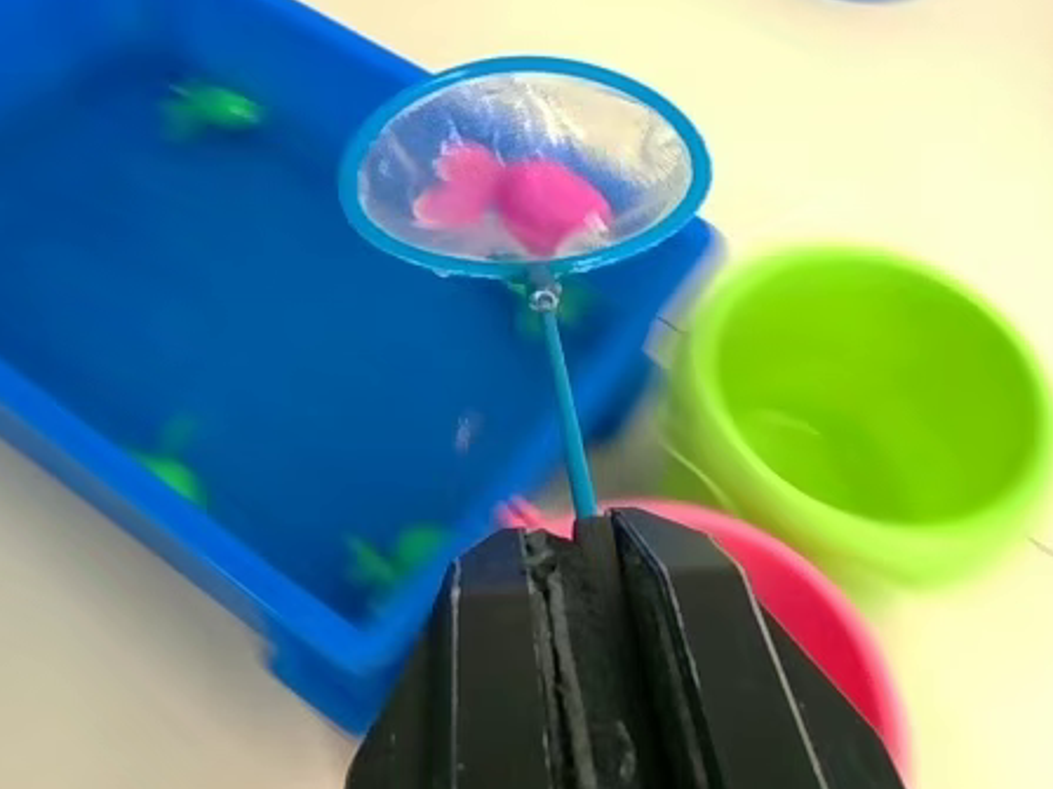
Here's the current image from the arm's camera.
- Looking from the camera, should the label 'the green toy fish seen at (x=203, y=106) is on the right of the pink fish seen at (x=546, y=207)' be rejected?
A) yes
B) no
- A
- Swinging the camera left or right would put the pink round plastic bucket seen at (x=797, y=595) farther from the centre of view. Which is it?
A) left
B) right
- A
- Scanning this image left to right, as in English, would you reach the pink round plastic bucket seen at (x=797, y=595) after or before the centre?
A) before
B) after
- B
